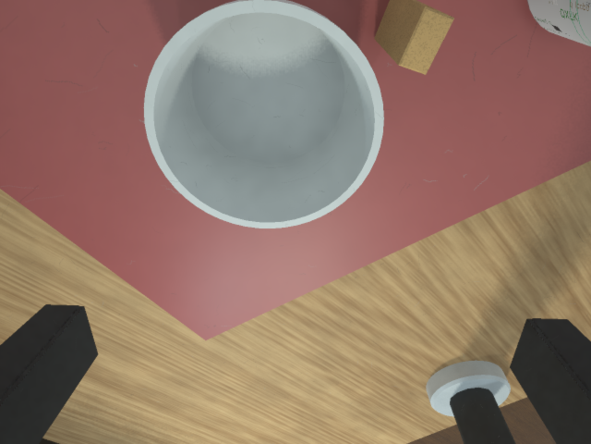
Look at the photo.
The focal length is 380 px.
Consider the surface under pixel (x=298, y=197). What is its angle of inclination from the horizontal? roughly 85°
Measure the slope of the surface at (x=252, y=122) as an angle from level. roughly 0°
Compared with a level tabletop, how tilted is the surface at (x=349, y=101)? roughly 82°
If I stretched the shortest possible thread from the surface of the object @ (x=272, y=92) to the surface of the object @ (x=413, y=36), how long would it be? roughly 12mm
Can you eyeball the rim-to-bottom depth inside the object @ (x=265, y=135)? roughly 60mm
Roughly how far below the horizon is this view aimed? roughly 53°
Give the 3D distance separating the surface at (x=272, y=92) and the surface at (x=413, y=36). roughly 93mm
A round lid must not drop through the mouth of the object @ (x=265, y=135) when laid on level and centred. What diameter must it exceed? roughly 107mm
